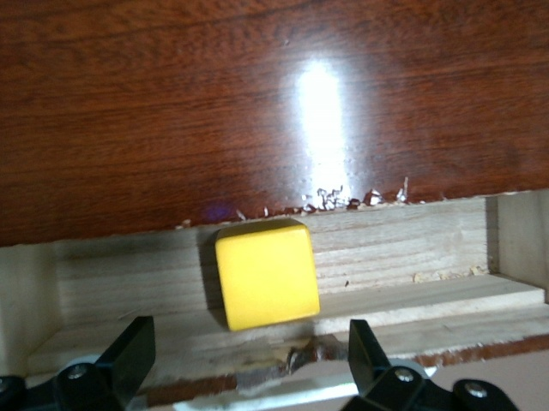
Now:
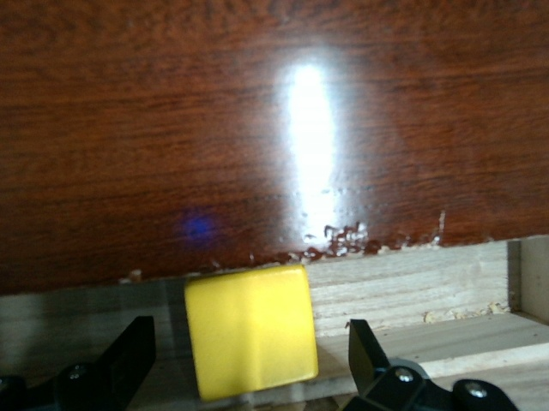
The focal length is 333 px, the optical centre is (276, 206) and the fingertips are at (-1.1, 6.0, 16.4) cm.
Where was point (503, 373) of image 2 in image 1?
[473, 316]
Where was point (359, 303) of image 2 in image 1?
[357, 265]
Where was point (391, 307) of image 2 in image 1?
[384, 269]
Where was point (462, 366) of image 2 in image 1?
[440, 312]
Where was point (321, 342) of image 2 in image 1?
[324, 297]
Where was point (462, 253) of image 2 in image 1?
[446, 223]
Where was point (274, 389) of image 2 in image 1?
[285, 323]
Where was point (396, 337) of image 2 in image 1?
[388, 293]
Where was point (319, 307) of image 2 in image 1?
[323, 269]
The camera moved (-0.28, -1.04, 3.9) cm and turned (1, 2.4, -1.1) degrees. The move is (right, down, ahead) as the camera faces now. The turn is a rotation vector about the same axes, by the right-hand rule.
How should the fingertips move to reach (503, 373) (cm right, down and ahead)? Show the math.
Match in image 1: (473, 316)
Lens distortion: small
Without the rotation = (473, 316) rotated by (-1, -2.4, 1.1) degrees = (454, 323)
Disparity in y = 323 - 373 = -50 px
Pixels from centre = 323 - 206 = 117 px
Depth = (focal length · move down - pixels from centre · move ahead) / disparity = (333 · (-1.04) - 117 · 3.9) / (-50) = (-346.32 - 456.3) / (-50) = -802.62 / (-50) = 16.1 cm
Right of the camera = (x - centre x) · depth / focal length = (503 - 276) · 16.1 / 333 = 11.0 cm
Down from the camera = (y - centre y) · depth / focal length = (373 - 206) · 16.1 / 333 = 8.1 cm
From the fingertips = (right, down, depth) - fingertips = (11.0, 8.1, 16.1) - (-1.1, 6.0, 16.4) = (12.1, 2.1, -0.3) cm
Between the fingers? no
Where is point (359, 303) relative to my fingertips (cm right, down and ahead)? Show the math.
Match in image 1: (357, 265)
Lens distortion: small
Without the rotation = (357, 265) rotated by (-1, -2.4, 1.1) degrees = (341, 272)
Disparity in y = 272 - 303 = -31 px
Pixels from centre = 272 - 206 = 66 px
Depth = (focal length · move down - pixels from centre · move ahead) / disparity = (333 · (-1.04) - 66 · 3.9) / (-31) = (-346.32 - 257.4) / (-31) = -603.72 / (-31) = 19.5 cm
Right of the camera = (x - centre x) · depth / focal length = (359 - 276) · 19.5 / 333 = 4.9 cm
Down from the camera = (y - centre y) · depth / focal length = (303 - 206) · 19.5 / 333 = 5.7 cm
From the fingertips = (right, down, depth) - fingertips = (4.9, 5.7, 19.5) - (-1.1, 6.0, 16.4) = (6.0, -0.3, 3.1) cm
Between the fingers? no
